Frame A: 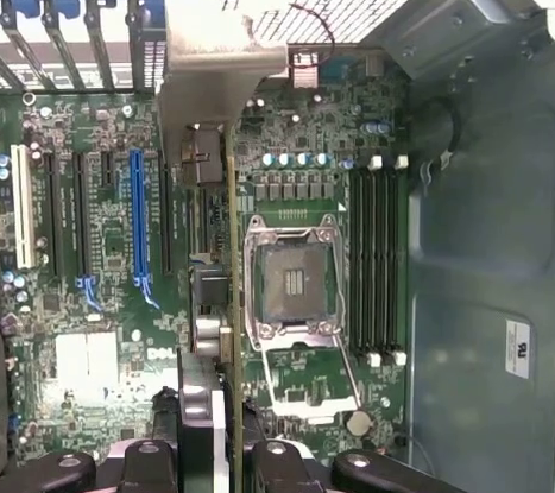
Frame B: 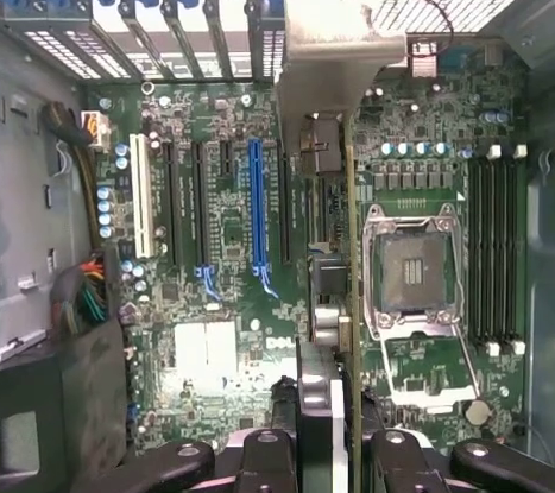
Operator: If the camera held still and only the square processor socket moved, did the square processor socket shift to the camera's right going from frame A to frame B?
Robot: yes
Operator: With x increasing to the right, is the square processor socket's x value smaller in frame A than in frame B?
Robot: yes
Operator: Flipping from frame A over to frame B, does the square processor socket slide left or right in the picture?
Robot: right
